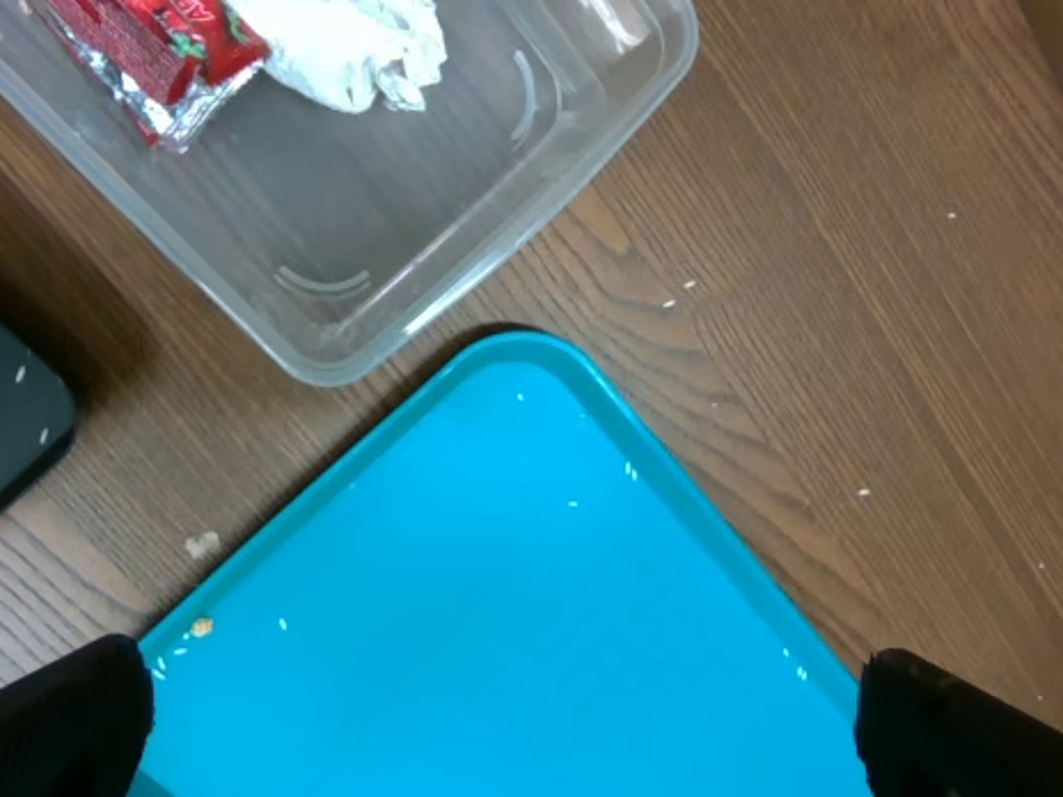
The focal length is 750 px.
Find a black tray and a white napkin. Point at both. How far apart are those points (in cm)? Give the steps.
Black tray: pixel (17, 413), depth ≈ 29.8 cm
White napkin: pixel (358, 46), depth ≈ 27.7 cm
Difference across the image ≈ 19.8 cm
Depth difference = 29.8 - 27.7 = 2.1 cm
Distance = sqrt(difference across the image^2 + depth difference^2) = sqrt(19.8^2 + 2.1^2) = 19.9 cm
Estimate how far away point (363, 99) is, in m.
0.288
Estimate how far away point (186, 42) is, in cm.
25.6
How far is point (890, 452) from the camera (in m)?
0.420
